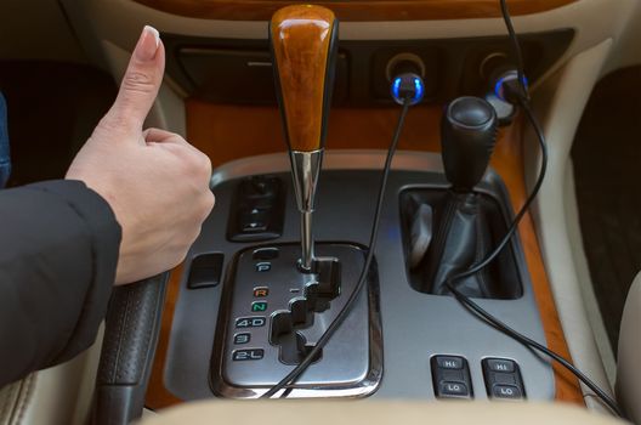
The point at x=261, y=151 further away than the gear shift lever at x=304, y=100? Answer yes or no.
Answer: Yes.
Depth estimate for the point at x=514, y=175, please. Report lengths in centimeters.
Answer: 111.5 centimeters.
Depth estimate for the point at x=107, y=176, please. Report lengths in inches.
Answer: 32.1 inches.
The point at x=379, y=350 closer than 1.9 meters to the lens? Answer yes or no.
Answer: Yes.
